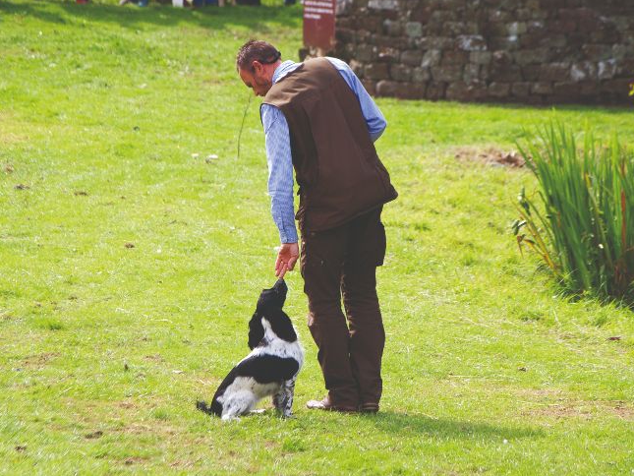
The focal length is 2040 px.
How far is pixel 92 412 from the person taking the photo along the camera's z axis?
10978 mm

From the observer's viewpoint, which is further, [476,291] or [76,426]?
[476,291]

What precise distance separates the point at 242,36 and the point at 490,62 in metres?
6.19

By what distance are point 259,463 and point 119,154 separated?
49.8 ft

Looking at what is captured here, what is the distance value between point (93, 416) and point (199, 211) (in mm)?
10491

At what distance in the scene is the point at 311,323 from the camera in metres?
11.3

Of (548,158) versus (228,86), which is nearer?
(548,158)

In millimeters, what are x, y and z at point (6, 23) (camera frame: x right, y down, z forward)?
(-5174, -3578, 34026)

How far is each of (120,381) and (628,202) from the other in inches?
251

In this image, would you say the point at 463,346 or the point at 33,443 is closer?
the point at 33,443

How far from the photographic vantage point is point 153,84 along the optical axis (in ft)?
101

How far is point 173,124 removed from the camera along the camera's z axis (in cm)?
2724

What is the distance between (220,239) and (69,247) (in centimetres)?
175

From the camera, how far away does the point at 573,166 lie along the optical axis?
17.9m

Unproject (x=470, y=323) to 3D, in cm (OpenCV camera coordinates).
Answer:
(127, 70, 1688)

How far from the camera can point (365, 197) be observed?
10767mm

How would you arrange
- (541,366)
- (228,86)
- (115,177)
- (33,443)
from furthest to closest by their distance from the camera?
(228,86), (115,177), (541,366), (33,443)

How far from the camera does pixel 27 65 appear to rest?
101 feet

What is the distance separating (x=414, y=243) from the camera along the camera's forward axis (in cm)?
2060

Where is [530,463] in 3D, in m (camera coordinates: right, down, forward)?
(1.03, 1.09, 9.90)

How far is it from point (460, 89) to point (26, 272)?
1667cm

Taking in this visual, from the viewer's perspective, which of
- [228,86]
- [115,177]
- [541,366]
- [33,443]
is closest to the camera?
[33,443]

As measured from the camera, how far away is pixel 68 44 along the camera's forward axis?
32.8m
